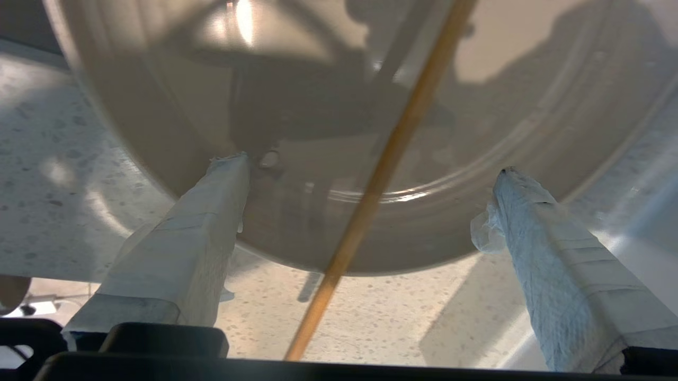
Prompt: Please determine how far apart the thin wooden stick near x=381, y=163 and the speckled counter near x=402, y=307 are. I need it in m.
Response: About 0.110m

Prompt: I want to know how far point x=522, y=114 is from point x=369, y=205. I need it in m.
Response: About 0.080m

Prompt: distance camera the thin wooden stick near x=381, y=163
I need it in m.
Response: About 0.154m

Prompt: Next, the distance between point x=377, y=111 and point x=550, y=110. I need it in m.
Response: About 0.078m

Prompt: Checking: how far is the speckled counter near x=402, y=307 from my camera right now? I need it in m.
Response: About 0.219m

